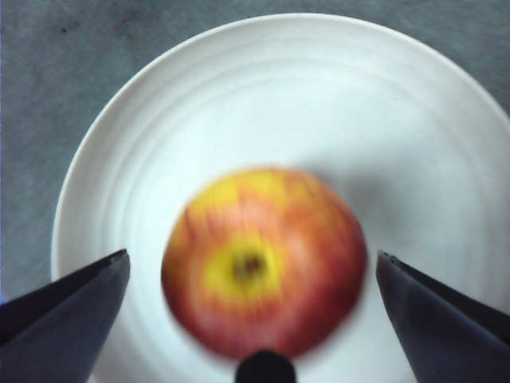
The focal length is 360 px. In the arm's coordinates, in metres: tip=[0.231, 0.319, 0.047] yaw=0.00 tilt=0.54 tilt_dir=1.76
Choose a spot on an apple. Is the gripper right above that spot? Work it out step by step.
Apple: at (264, 261)
Spot straight below the gripper: (261, 259)
Error right in the image ≈ 0.004 m
Error up in the image ≈ 0.000 m
Image right, in the arm's axes = (cos(yaw), sin(yaw)) = (cos(0.00), sin(0.00)) = (1.000, 0.000)
Image up, in the arm's axes = (-sin(yaw), cos(yaw)) = (0.000, 1.000)
Move = error right · image right + error up · image up = 0.004 · (1.000, 0.000) + 0.000 · (0.000, 1.000) = (0.004, 0.000) m
Target = tip + move = (0.231, 0.319) + (0.004, 0.000) = (0.235, 0.319) m
Distance to move = √(0.004² + 0.000²) = 0.004 m
Lined up (within 0.02 m)? 0.004 < 0.02, so yes
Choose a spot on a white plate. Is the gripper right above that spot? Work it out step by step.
White plate: at (343, 99)
Spot straight below the gripper: (261, 259)
Error right in the image ≈ 0.035 m
Error up in the image ≈ 0.075 m
Image right, in the arm's axes = (cos(yaw), sin(yaw)) = (cos(0.00), sin(0.00)) = (1.000, 0.000)
Image up, in the arm's axes = (-sin(yaw), cos(yaw)) = (0.000, 1.000)
Move = error right · image right + error up · image up = 0.035 · (1.000, 0.000) + 0.075 · (0.000, 1.000) = (0.035, 0.075) m
Target = tip + move = (0.231, 0.319) + (0.035, 0.075) = (0.266, 0.394) m
Distance to move = √(0.035² + 0.075²) = 0.083 m
Lined up (within 0.02 m)? 0.083 ≥ 0.02, so no
